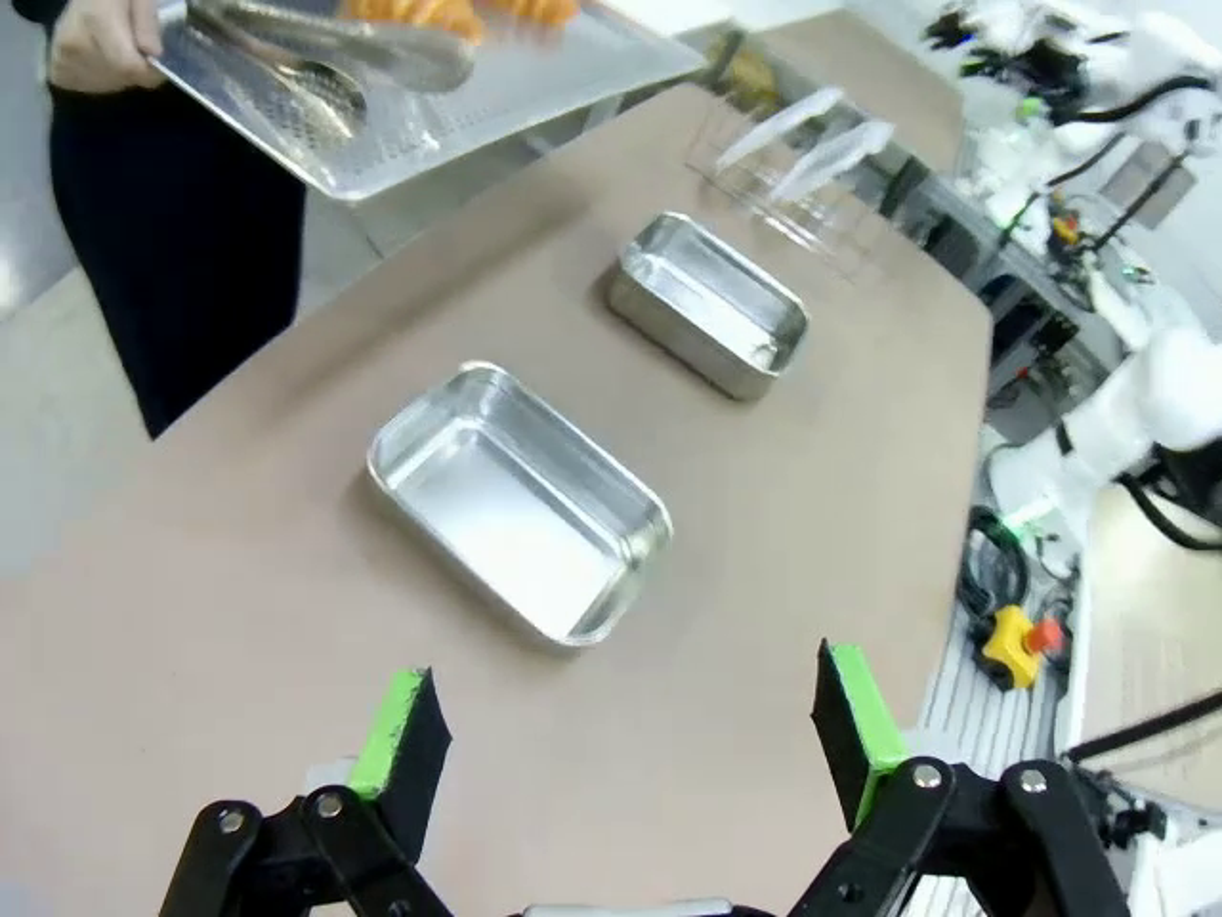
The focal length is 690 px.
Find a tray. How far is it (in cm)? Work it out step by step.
Pixel: (520, 497)
Opposite edges: (405, 409), (635, 595)
Size in the image = √((635 - 405)² + (595 - 409)²) = 296 px
Real size ≈ 19.8 cm
Distance from the camera = focal length · real size / size in the image = 690 · 19.8 / 296 = 46.2 cm
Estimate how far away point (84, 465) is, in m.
1.127
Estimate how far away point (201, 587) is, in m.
0.371
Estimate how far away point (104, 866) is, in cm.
26.7
